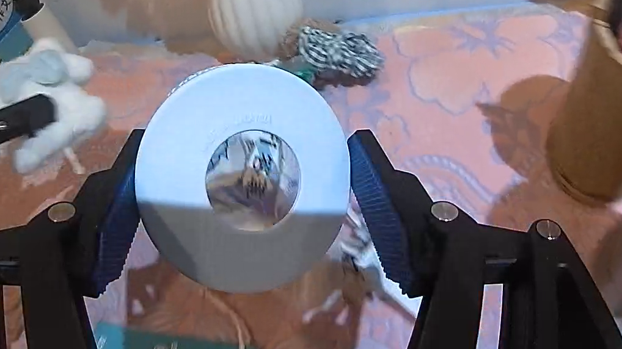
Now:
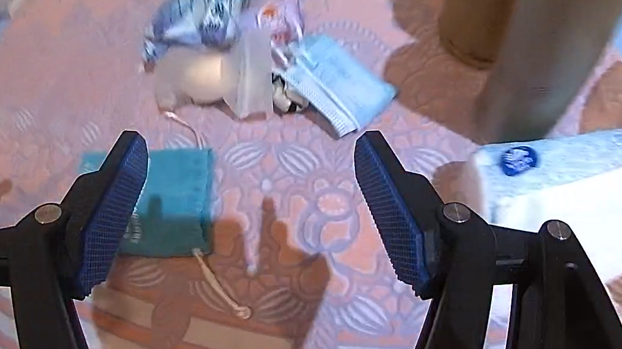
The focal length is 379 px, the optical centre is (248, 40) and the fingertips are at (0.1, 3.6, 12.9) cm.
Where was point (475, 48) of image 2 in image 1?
[597, 186]
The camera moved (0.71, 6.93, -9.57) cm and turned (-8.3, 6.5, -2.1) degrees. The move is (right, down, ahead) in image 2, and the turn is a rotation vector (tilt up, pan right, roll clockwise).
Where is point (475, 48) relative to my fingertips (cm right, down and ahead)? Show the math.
In image 1: (597, 186)
Lens distortion: too large to triangulate
Estimated depth ≈ 27.5 cm
Right of the camera ≈ 18.9 cm
Down from the camera ≈ 0.7 cm
From the fingertips = (right, down, depth) − fingertips = (18.9, 0.7, 27.5) − (0.1, 3.6, 12.9) = (18.8, -2.9, 14.6) cm
Would closing now pinch that exact spot? no
